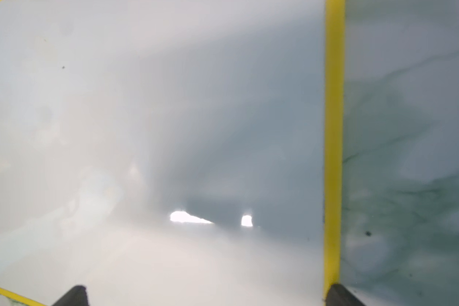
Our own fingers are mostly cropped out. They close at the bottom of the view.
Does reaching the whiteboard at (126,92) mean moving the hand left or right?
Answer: left
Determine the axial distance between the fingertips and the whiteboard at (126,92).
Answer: about 6.4 cm
